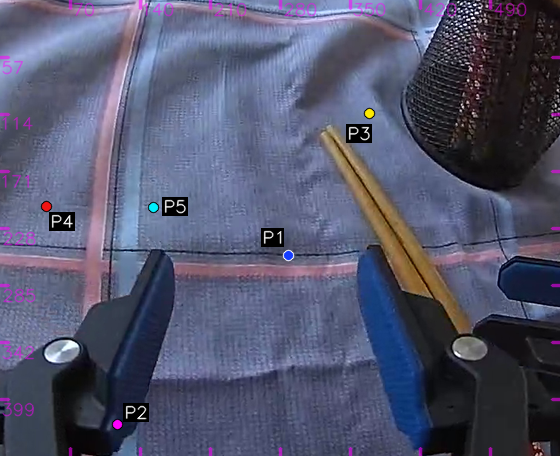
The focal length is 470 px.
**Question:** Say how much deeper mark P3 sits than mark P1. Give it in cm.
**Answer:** 4.5

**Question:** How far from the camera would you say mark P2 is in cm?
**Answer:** 7.4

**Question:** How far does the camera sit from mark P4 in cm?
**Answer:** 16.0

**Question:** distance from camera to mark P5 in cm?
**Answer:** 17.1

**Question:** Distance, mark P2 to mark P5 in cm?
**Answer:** 10.8

